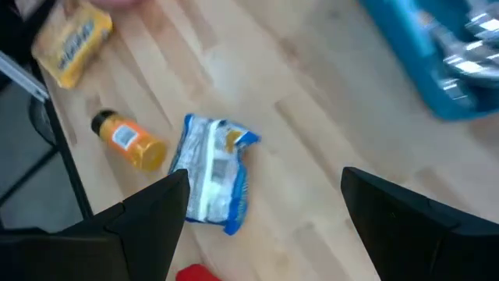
**Whats the length of the small jar
(in millimetres)**
Somewhere around 117 millimetres.

**I'd like the distance from the camera to the lid seen at x=104, y=113. (in millimetres)**
About 360 millimetres from the camera.

**how wide would u say the small jar is
(in millimetres)**
About 42 millimetres.

